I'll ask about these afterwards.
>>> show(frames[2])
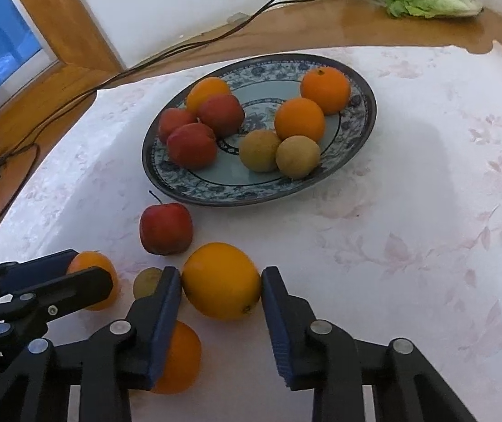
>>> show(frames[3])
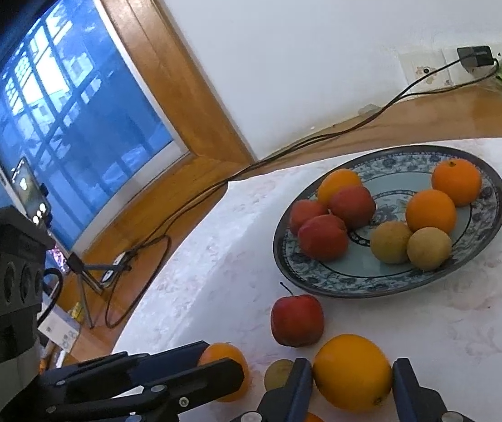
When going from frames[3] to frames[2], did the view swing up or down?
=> down
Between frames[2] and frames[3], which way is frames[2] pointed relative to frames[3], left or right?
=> right
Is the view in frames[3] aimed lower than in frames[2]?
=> no
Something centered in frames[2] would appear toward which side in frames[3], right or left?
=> right
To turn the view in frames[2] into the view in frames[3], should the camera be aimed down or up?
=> up
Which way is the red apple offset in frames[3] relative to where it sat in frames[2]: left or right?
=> right
